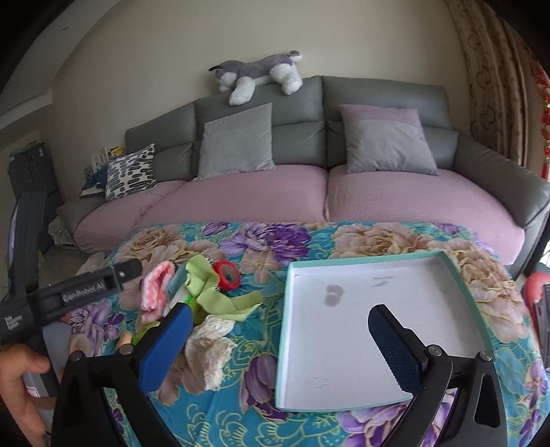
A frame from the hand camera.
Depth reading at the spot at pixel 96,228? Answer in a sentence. The camera is 84.7 cm from the spot at pixel 96,228.
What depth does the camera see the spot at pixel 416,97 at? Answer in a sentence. The spot at pixel 416,97 sits about 76.0 cm away.
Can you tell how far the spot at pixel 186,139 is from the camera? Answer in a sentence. Its depth is about 116.2 cm.
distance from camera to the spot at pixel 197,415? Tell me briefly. Roughly 18.3 cm from the viewpoint.
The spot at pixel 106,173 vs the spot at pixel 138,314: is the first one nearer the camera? no
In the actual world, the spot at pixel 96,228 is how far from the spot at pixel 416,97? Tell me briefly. 189.8 cm or so.
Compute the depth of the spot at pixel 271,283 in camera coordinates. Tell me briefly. About 36.2 cm.
